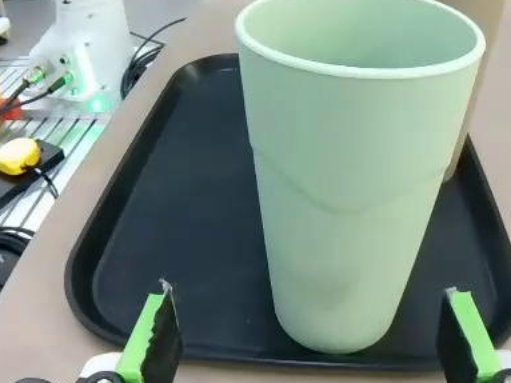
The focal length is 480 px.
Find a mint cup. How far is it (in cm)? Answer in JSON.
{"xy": [359, 74], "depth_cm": 12.7}
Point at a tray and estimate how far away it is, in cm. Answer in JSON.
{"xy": [176, 216], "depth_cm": 31.2}
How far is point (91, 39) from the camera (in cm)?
66.8
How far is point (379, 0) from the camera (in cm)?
19.0
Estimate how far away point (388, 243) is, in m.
0.175
